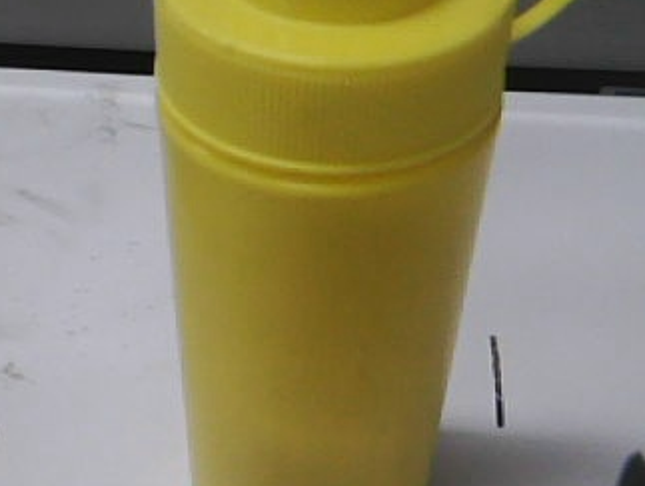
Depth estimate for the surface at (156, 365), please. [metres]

About 0.316 m from the camera.

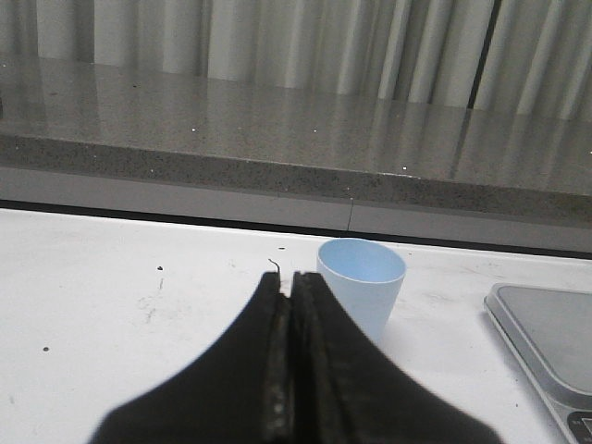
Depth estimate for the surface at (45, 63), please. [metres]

About 1.021 m from the camera.

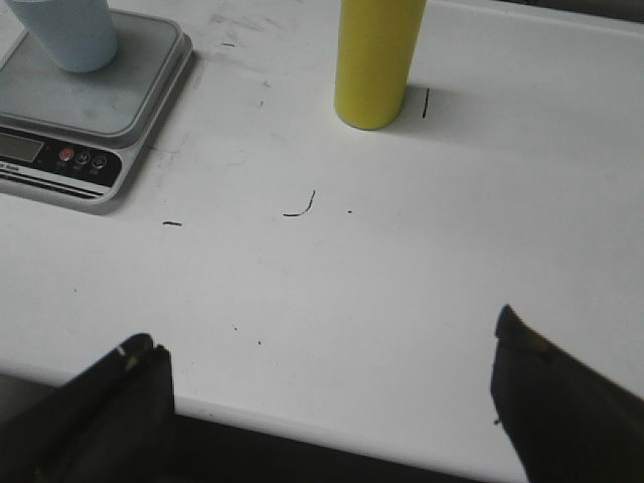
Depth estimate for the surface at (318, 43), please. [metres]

About 0.517 m from the camera.

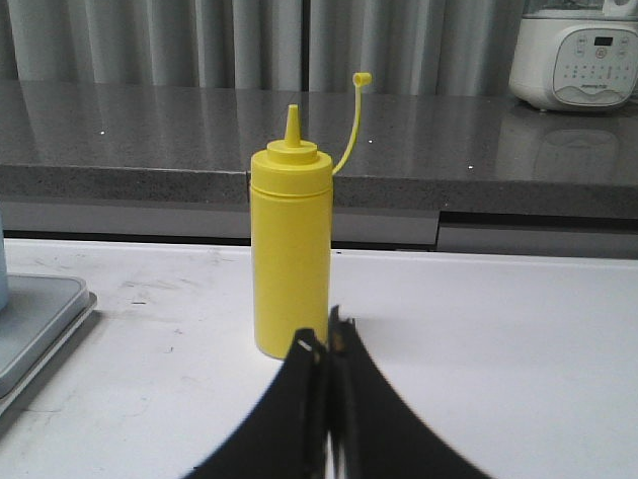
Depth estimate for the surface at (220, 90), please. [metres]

About 1.087 m from the camera.

